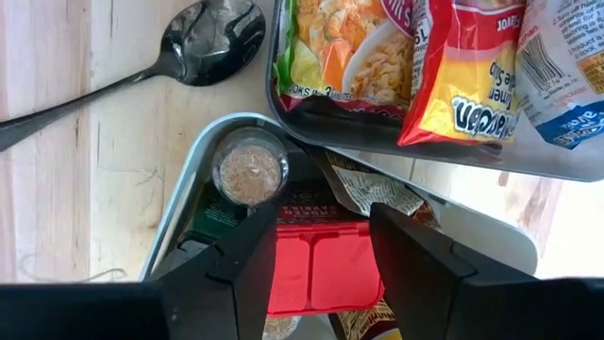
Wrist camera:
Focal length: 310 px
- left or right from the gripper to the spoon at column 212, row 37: left
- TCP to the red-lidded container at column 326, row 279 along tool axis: 2 centimeters
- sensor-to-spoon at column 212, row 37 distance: 17 centimeters
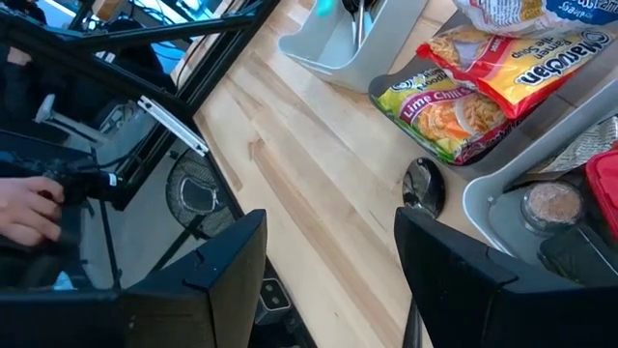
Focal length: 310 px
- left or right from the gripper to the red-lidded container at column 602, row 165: right
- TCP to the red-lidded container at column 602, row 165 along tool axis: 9 centimeters
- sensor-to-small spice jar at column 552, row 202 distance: 23 centimeters
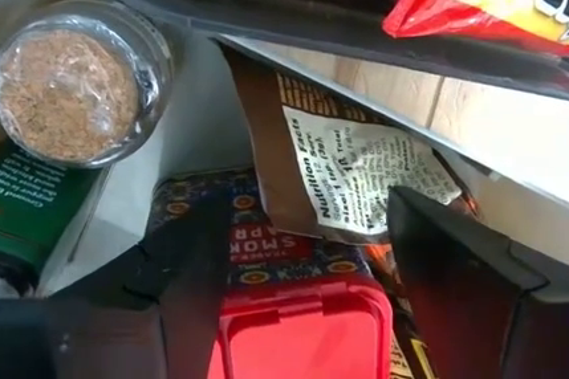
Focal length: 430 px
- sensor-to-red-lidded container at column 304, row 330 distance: 10 centimeters
